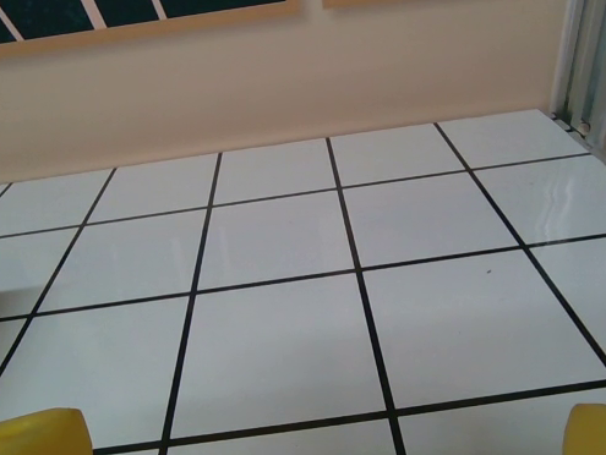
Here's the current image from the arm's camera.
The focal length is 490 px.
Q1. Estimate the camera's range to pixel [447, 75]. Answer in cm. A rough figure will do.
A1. 47 centimeters

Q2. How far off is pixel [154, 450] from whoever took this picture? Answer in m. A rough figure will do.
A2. 0.20 meters

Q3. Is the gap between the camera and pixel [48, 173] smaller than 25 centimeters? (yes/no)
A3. no

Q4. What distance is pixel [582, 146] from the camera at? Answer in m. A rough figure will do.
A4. 0.38 meters

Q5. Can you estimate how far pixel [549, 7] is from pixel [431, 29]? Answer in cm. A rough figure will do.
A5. 11 centimeters

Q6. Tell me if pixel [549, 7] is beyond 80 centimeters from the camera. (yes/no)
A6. no

